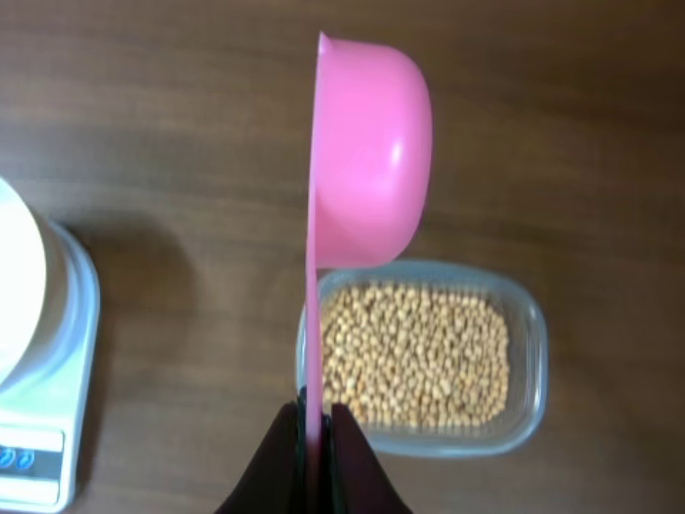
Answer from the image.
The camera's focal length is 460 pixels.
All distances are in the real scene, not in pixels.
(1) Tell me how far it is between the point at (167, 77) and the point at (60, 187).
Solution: They're about 0.133 metres apart.
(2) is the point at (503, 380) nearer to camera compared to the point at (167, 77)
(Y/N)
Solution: Y
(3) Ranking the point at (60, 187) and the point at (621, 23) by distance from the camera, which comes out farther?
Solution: The point at (621, 23), by depth.
